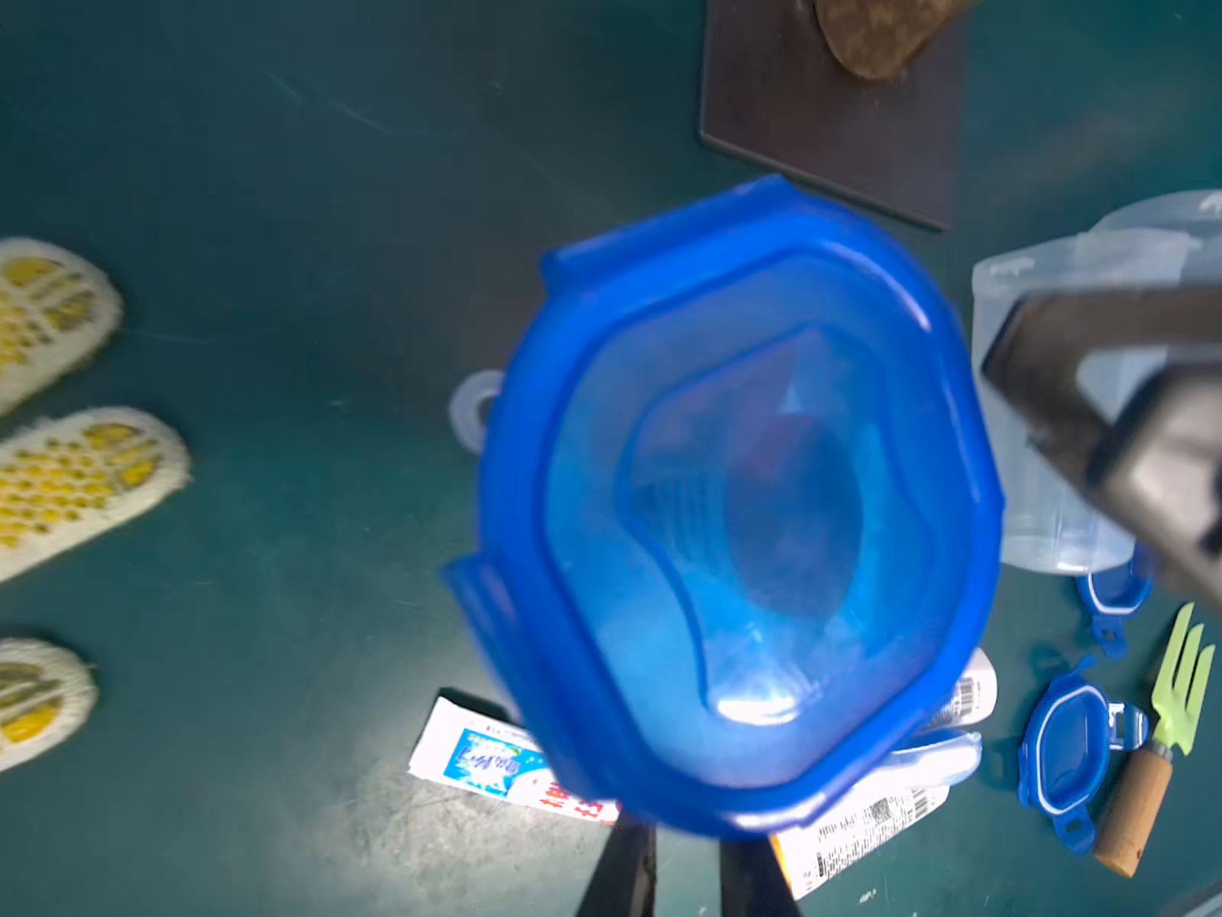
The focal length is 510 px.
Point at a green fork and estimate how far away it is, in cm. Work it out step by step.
Location: (1178, 695)
Edge pixels: (1116, 871), (1203, 629)
Span in the image = √((1203 − 1116)² + (871 − 629)²) = 257 px
True span ≈ 18.9 cm
Depth = focal length × true span ÷ span in the image = 510 × 18.9 ÷ 257 = 37.5 cm
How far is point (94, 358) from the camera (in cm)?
14.9
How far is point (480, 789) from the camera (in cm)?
19.5
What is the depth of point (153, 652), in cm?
15.9
